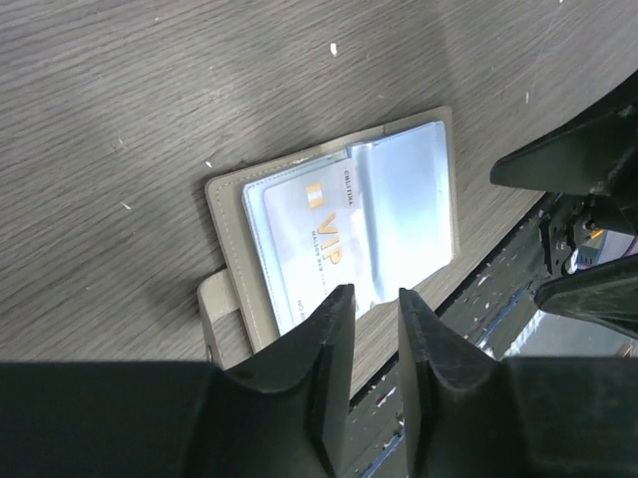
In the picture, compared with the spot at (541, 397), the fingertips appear higher.
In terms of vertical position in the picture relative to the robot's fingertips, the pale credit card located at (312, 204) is further up.
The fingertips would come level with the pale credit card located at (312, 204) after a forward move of 6.1 centimetres.
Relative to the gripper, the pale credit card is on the left.
